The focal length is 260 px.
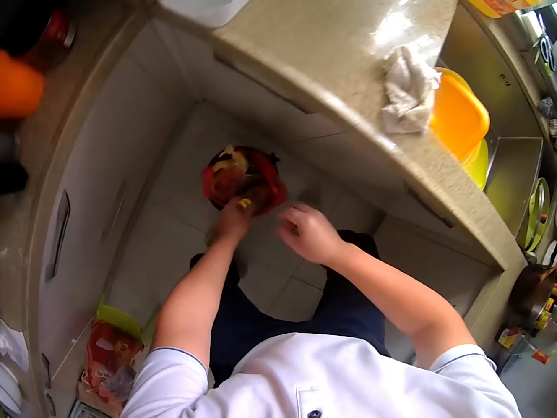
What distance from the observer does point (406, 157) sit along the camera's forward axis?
1.174 ft

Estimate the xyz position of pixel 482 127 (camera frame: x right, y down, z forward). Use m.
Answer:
(0.459, -0.176, 0.423)

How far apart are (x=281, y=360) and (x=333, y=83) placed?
0.38 meters

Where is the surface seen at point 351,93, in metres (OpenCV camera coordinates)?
(0.102, -0.162, 0.328)

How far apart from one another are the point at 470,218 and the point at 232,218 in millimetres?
526

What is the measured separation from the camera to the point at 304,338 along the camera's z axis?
353 millimetres

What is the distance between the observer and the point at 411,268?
0.84 m

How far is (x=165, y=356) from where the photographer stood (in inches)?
10.70

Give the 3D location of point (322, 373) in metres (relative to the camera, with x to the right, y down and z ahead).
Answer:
(0.050, 0.195, 0.257)

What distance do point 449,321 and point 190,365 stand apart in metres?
0.36

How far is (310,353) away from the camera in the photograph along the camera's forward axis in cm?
30.7

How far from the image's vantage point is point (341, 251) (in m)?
0.41

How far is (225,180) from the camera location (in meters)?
0.79

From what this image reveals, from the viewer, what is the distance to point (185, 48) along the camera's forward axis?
1.733 feet

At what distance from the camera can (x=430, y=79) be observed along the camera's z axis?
0.30 metres

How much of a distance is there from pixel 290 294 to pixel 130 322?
0.71 meters
